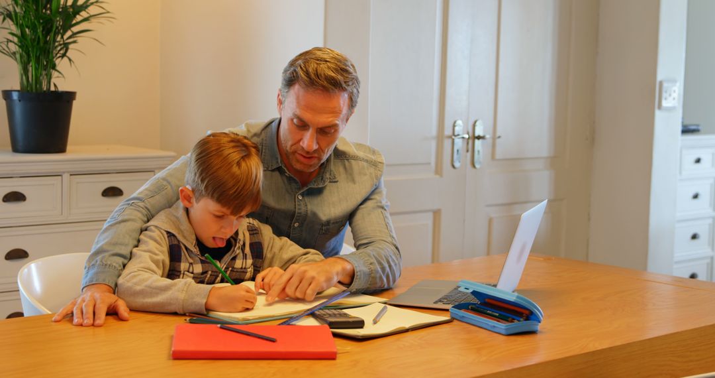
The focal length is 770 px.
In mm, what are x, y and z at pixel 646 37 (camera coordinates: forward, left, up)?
(3670, -1379, 722)

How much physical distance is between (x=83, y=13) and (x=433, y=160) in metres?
1.64

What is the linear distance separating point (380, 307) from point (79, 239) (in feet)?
5.67

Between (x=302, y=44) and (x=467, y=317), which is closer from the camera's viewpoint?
(x=467, y=317)

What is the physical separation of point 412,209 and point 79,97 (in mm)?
1546

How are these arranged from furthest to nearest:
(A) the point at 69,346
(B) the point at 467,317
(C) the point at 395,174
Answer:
(C) the point at 395,174 > (B) the point at 467,317 > (A) the point at 69,346

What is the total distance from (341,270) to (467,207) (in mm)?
2026

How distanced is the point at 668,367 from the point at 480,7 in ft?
7.49

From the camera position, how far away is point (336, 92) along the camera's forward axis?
173cm

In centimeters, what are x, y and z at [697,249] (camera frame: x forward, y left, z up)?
(412, -182, -32)

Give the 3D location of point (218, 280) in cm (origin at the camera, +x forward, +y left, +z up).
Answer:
(163, 29, -19)

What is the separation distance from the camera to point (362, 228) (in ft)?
6.19

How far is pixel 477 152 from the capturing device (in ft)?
11.7

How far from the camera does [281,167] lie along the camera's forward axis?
6.19 feet

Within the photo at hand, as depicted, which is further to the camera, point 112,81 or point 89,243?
point 112,81

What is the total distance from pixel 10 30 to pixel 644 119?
286cm

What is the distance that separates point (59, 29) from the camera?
9.50ft

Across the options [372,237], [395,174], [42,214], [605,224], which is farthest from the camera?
[605,224]

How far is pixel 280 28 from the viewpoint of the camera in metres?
2.95

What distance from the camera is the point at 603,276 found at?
2.01 metres

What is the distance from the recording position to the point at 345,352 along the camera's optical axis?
1.30 metres

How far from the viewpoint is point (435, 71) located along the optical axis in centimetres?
338

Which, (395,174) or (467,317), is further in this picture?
(395,174)
